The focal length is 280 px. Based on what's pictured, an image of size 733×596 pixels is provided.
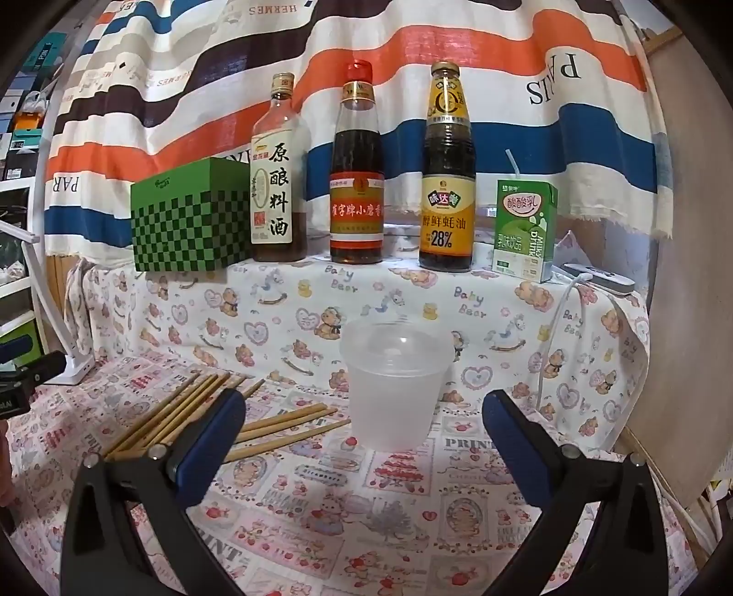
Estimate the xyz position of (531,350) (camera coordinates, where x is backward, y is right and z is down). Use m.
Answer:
(-0.262, 0.180, 0.043)

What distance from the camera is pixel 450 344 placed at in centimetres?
22.3

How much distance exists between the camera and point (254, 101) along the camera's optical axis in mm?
315

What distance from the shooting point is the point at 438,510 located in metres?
0.162

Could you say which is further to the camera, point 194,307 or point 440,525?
point 194,307

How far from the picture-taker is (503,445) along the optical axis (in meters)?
0.081

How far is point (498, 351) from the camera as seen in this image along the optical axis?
27.0 cm

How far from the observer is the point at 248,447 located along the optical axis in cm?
21.7

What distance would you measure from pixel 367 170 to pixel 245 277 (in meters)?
0.180

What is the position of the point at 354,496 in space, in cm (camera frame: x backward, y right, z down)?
(-17.7, -0.8, 14.0)

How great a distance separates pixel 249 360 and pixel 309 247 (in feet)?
0.553

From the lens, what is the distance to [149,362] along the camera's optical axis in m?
0.338

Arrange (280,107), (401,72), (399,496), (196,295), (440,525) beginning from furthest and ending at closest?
(196,295)
(280,107)
(401,72)
(399,496)
(440,525)

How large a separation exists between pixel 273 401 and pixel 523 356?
28.0cm

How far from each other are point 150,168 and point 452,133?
0.463 m

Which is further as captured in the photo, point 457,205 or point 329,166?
point 329,166

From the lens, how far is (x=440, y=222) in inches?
10.26

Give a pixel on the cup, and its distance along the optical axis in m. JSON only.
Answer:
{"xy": [395, 385], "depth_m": 0.196}
